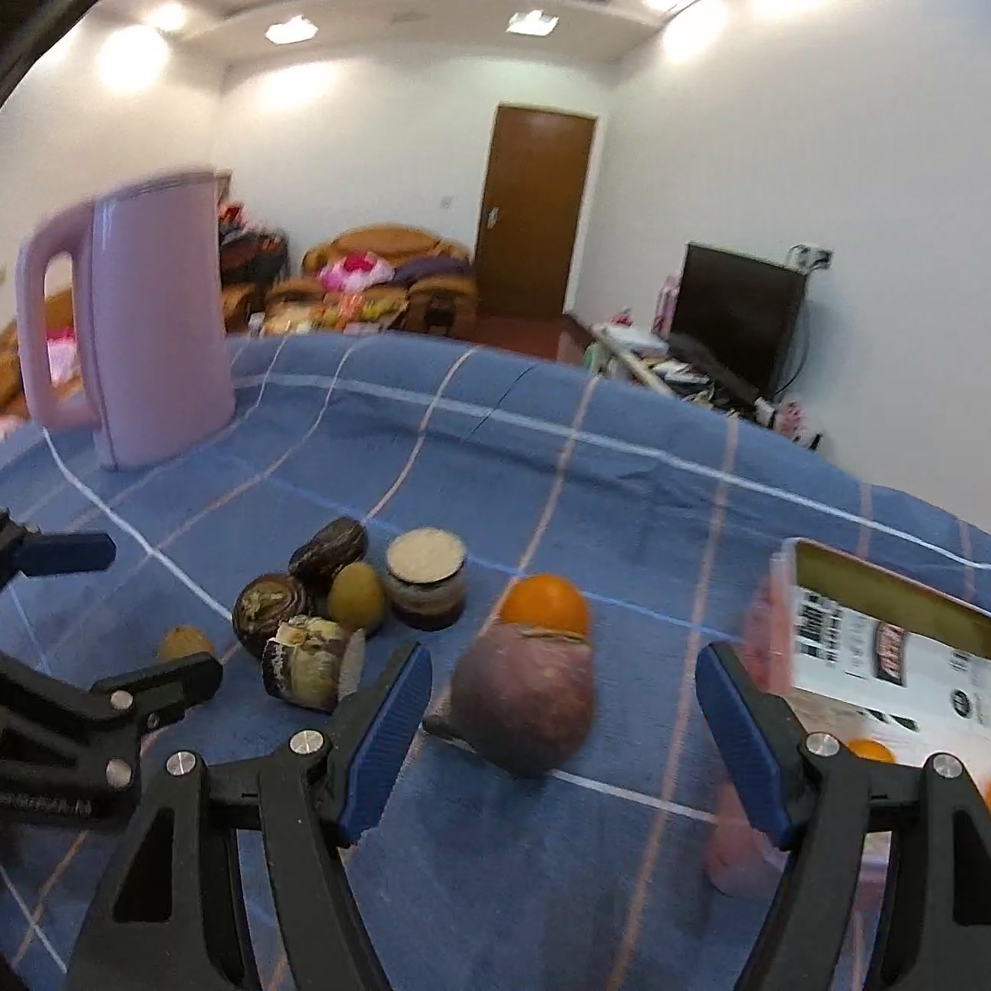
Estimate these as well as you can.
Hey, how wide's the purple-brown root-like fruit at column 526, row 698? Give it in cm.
about 4.3 cm

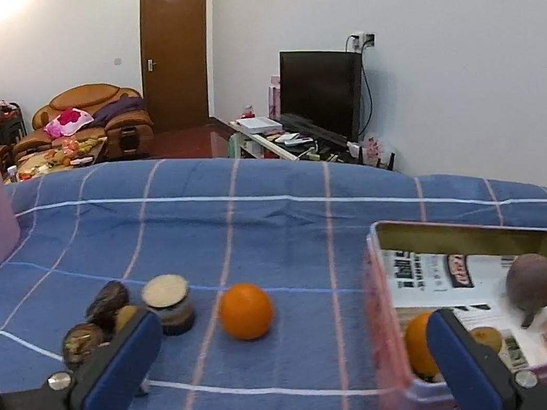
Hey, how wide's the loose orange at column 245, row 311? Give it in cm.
about 3.6 cm

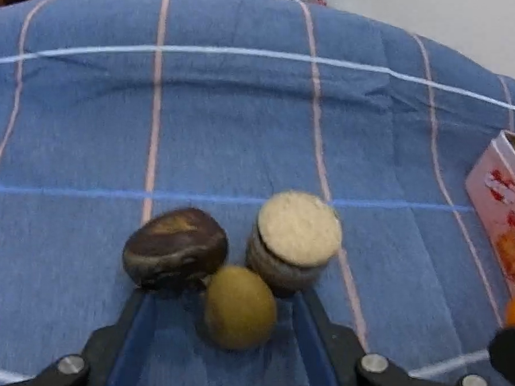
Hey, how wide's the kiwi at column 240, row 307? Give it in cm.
about 2.6 cm

